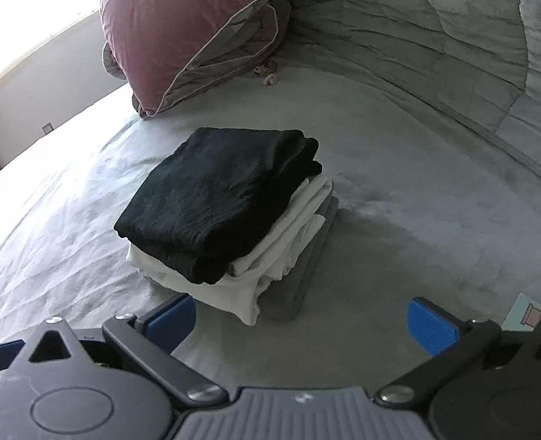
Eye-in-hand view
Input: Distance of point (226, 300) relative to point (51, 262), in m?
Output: 0.416 m
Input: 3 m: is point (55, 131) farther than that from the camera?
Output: no
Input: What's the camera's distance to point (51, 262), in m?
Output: That's 0.485 m.
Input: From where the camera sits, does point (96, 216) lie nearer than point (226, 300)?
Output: no
